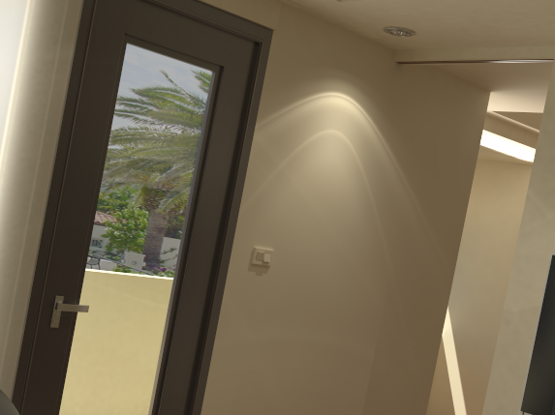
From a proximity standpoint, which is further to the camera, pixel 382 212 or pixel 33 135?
pixel 382 212

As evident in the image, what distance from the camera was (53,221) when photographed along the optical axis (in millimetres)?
3305

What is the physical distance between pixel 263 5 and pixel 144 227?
1145mm

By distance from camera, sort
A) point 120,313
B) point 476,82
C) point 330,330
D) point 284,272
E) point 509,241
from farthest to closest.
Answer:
point 509,241, point 476,82, point 330,330, point 284,272, point 120,313

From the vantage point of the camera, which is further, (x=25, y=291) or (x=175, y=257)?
(x=175, y=257)

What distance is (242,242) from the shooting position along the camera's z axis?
403cm

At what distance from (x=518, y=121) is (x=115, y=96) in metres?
3.57

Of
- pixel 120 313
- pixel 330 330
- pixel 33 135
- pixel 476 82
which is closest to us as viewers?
pixel 33 135

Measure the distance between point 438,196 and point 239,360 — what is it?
5.44ft

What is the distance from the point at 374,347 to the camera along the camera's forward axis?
15.8ft

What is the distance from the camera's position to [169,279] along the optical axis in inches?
150

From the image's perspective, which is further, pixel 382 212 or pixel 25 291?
pixel 382 212

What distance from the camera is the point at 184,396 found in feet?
12.8

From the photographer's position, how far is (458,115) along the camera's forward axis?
5.10 metres

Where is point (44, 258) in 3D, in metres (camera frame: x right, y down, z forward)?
(-0.91, 0.20, 3.30)

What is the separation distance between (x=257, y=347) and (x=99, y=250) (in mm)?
1041

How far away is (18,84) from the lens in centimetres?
312

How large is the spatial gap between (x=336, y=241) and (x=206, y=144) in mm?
999

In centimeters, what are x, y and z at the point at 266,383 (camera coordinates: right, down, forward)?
(-5, 88, 425)

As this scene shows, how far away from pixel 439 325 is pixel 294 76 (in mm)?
1933

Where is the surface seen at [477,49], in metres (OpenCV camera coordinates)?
(0.95, -0.75, 4.27)

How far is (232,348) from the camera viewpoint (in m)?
4.06

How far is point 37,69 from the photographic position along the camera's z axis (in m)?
3.17
